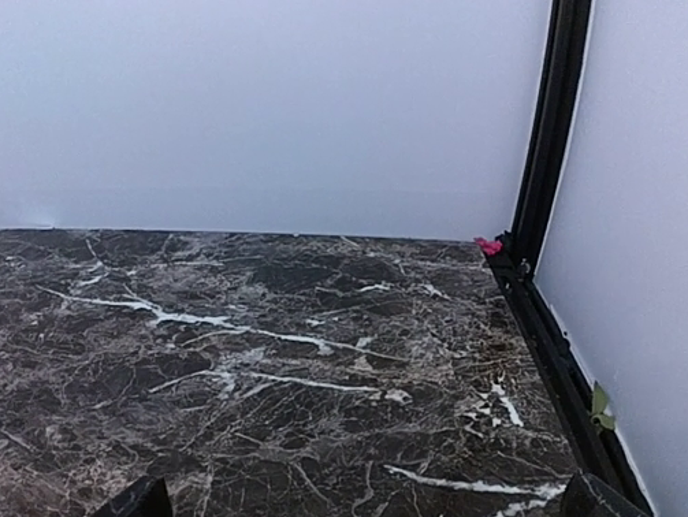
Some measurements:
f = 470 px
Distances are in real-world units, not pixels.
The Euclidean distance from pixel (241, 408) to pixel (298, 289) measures 14 cm.
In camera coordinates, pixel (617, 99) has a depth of 33 cm.
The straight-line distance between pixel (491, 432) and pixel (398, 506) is 8 cm.
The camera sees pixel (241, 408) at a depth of 27 cm.
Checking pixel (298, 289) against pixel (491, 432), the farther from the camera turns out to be pixel (298, 289).
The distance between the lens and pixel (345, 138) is 46 cm.
